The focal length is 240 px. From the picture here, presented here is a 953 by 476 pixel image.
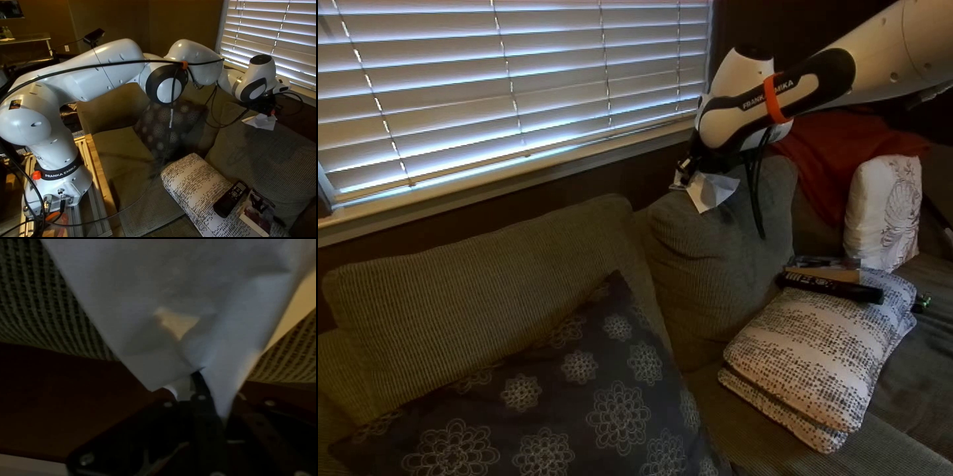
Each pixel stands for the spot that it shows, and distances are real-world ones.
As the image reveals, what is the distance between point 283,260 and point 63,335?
0.416ft

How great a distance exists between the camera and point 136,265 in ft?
0.375

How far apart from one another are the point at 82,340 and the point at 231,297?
0.316 ft

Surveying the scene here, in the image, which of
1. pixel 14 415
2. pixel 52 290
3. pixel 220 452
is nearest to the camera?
pixel 220 452

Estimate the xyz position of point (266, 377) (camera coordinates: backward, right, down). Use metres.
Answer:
(-0.172, 0.078, 0.014)

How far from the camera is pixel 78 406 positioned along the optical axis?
1.350ft

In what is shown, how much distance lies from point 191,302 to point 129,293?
0.032m

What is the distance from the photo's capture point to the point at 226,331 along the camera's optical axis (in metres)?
0.121

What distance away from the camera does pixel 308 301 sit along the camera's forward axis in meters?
0.121

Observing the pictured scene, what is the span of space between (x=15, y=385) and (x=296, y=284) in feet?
1.402

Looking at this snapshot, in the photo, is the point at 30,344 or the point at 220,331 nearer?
the point at 220,331

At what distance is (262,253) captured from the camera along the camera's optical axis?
103 millimetres

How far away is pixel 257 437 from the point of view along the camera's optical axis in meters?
0.088

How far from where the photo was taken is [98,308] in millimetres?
130

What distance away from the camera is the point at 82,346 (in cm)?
16.6

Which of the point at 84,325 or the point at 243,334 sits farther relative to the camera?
the point at 84,325

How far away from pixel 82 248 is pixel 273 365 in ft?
0.437

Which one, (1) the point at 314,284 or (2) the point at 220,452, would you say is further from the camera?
(1) the point at 314,284

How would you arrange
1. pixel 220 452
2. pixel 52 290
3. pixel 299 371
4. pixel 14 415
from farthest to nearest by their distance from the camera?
pixel 14 415, pixel 299 371, pixel 52 290, pixel 220 452

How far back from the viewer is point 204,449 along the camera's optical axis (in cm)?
8.1

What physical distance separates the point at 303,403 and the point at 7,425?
448mm

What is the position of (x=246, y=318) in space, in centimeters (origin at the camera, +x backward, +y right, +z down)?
(-11.6, 4.3, -1.9)

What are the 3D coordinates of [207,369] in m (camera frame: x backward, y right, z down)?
(-0.131, 0.027, 0.006)
